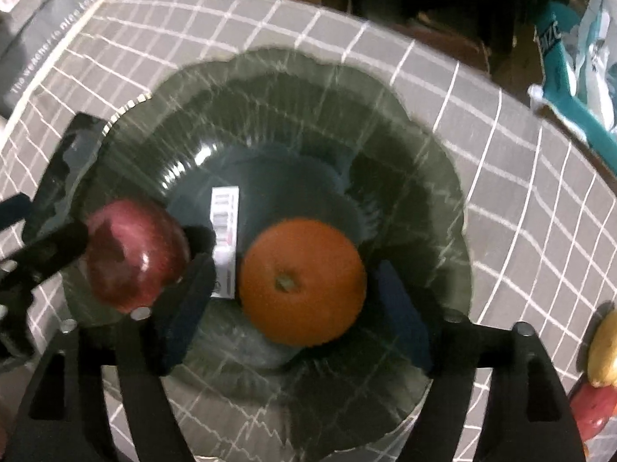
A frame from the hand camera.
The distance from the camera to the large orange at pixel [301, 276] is 10.6 centimetres.
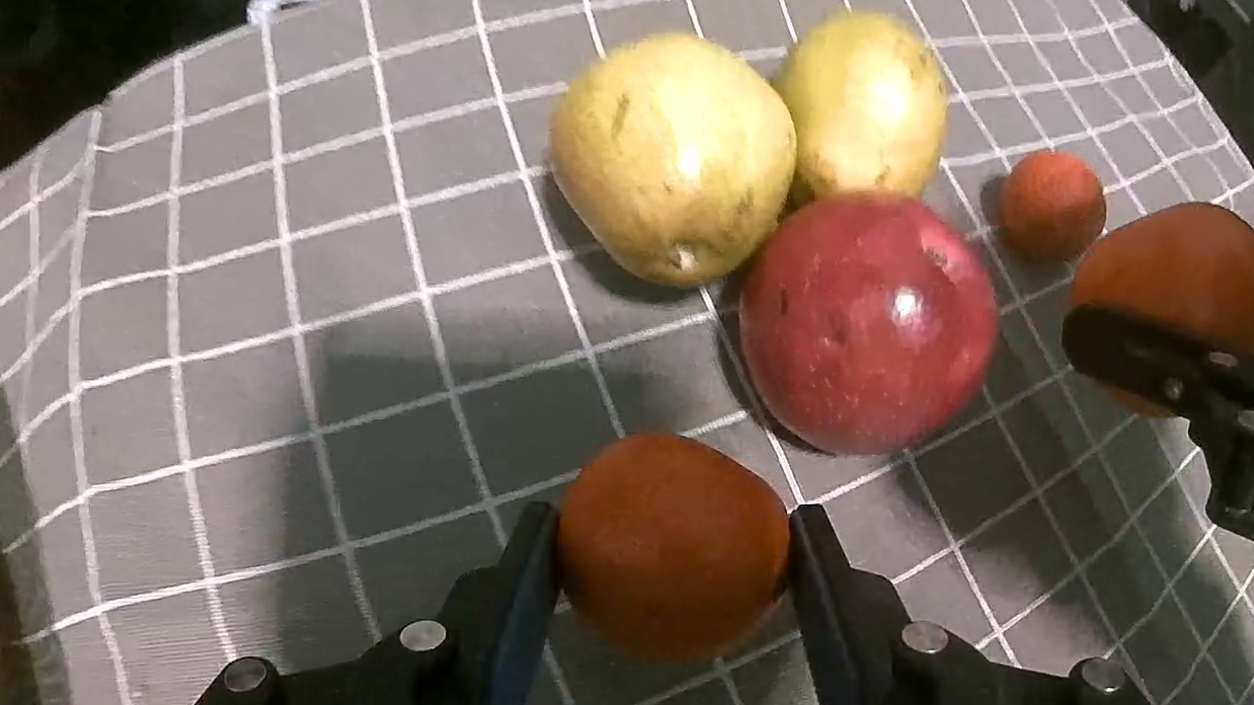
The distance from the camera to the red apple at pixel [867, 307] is 13.3 centimetres.
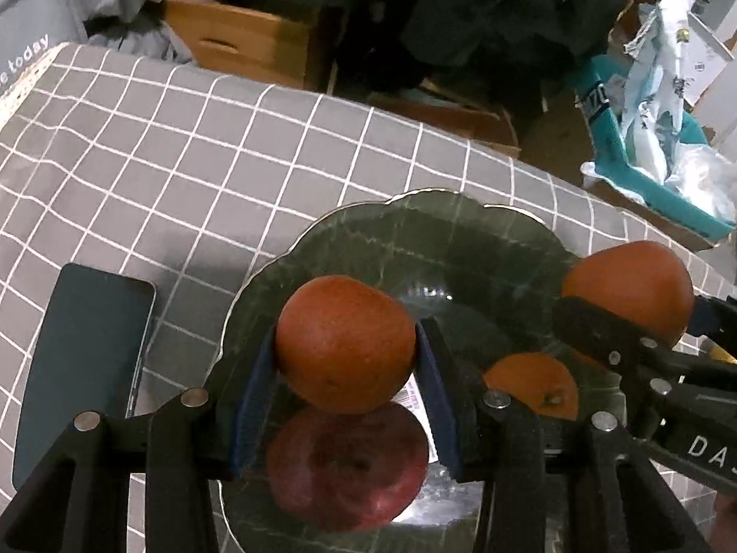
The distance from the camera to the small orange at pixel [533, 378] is 16.2 centimetres.
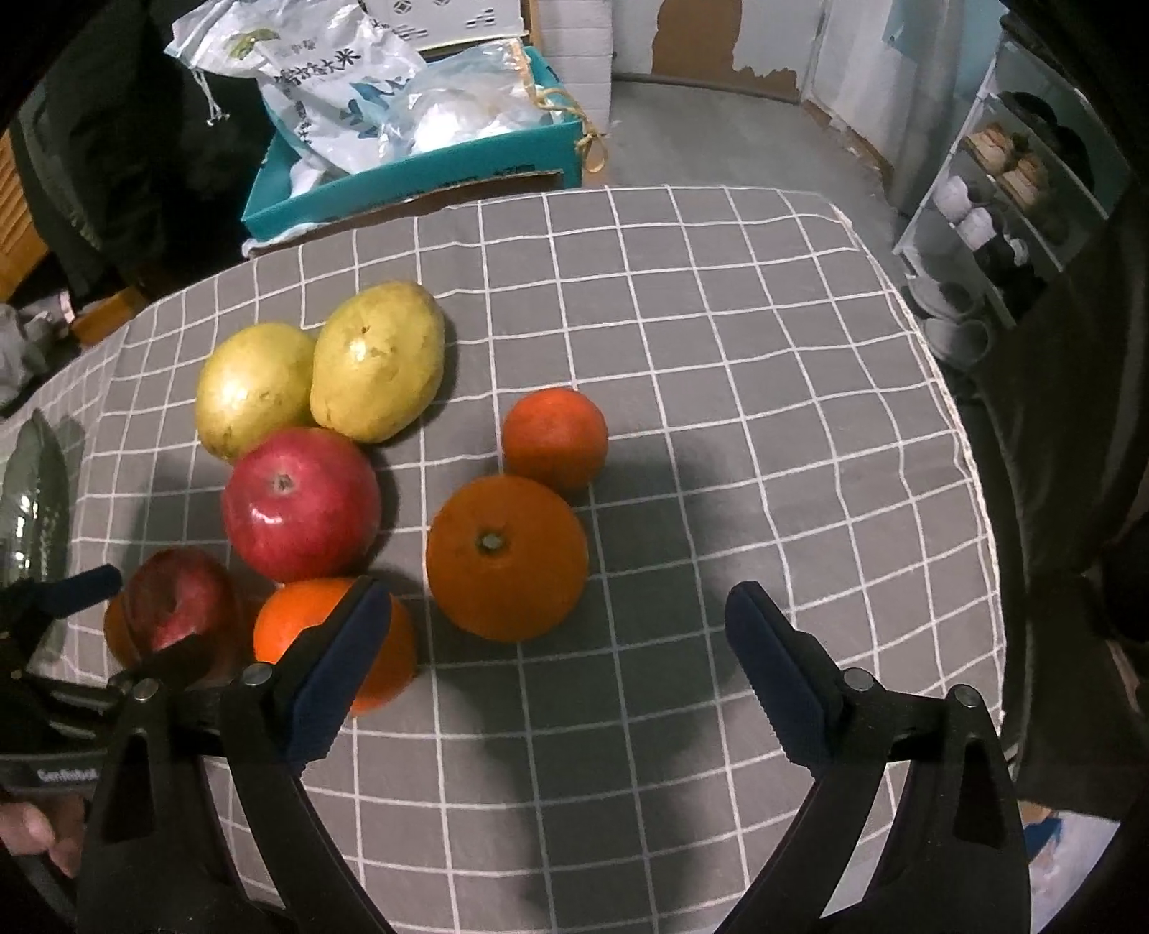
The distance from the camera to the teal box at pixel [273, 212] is 31.1 centimetres.
